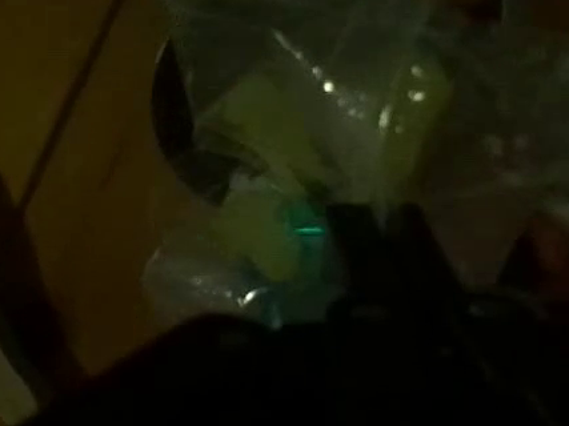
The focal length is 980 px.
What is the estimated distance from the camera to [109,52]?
28.5 centimetres

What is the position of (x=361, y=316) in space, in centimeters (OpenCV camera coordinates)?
(1.0, 1.3, 12.9)

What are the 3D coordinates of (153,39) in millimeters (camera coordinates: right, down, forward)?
(-39, -51, 283)

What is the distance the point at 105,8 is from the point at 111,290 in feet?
0.280

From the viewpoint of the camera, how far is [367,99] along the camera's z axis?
177mm

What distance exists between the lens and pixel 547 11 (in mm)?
271

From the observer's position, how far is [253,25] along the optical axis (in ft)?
0.601

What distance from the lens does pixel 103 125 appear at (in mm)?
289

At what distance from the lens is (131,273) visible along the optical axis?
29.5cm

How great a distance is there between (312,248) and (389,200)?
1.9cm

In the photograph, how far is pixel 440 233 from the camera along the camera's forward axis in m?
0.184

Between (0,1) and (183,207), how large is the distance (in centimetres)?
8.3

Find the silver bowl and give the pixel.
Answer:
(173,123)

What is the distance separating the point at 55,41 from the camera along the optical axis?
285 mm

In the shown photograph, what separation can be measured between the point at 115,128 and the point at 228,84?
0.348ft
